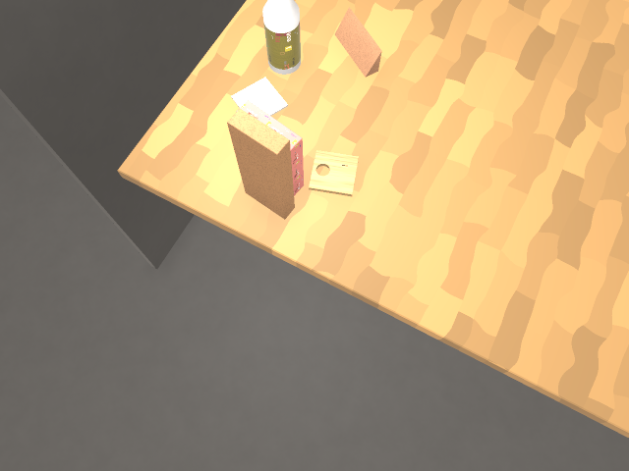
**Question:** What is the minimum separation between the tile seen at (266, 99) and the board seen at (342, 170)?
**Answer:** Roughly 0.113 meters.

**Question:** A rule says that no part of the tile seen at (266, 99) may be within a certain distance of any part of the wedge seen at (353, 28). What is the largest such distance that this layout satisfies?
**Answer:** Roughly 0.164 meters.

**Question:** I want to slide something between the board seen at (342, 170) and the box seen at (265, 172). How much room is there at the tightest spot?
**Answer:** Roughly 0.043 meters.

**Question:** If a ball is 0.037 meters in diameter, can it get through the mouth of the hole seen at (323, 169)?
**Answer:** Nope.

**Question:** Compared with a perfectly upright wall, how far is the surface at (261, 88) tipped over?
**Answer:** Roughly 90 deg.

